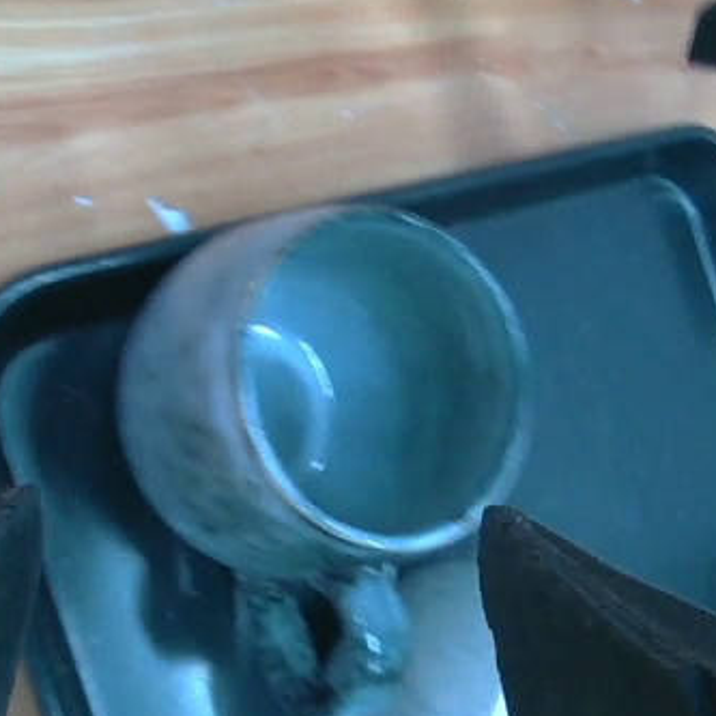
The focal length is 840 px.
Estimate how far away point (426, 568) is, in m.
0.250
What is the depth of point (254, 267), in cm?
18.2
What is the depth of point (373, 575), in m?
0.195
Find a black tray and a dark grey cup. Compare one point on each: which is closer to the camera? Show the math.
Black tray: pixel (684, 454), depth ≈ 35.2 cm
Dark grey cup: pixel (321, 379), depth ≈ 26.6 cm
Comparison: 26.6 < 35.2
Answer: dark grey cup
